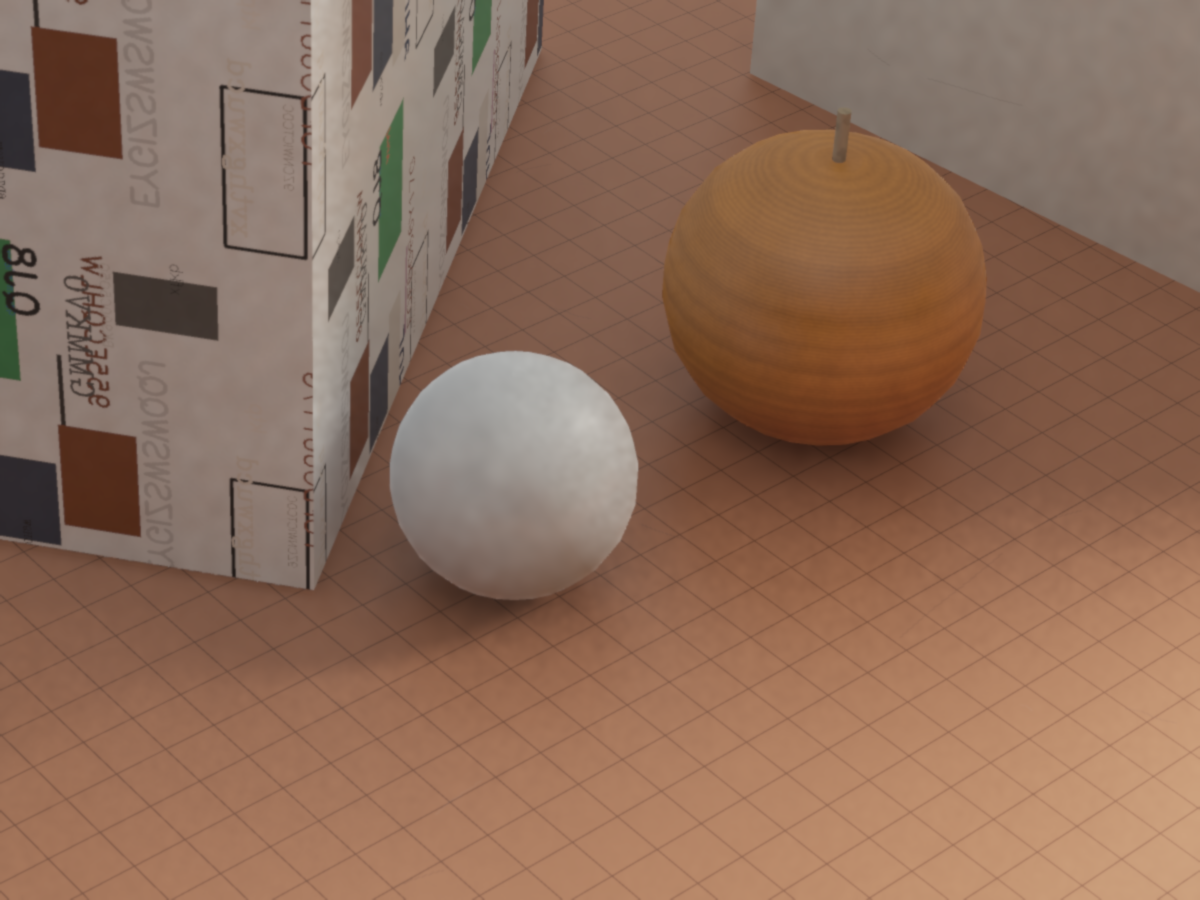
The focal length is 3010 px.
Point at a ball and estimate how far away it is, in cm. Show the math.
Position in the image: (513, 475)
Edge pixels: (514, 351), (514, 599)
Apparent span = 599 - 351 = 248 px
Real span ≈ 4.2 cm
Depth = focal length * real span / apparent span = 3010 * 4.2 / 248 = 51.0 cm
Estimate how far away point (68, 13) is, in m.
0.46
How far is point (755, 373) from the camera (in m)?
0.54
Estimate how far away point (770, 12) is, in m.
0.67
